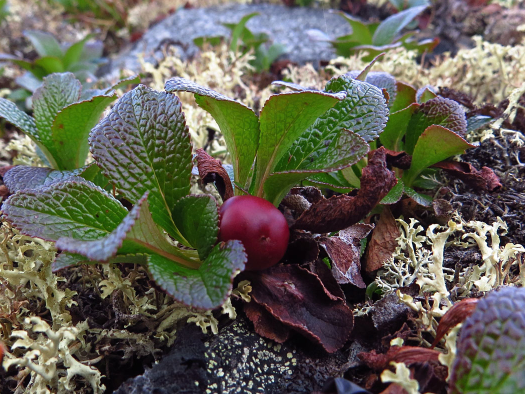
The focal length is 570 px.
| width of the red berry in scene | 1.1 cm |
| width of the veined leaf at (147, 152) in scene | 1.4 cm |
| the dried brown leaf at (381, 241) camera depth | 9.3 cm |
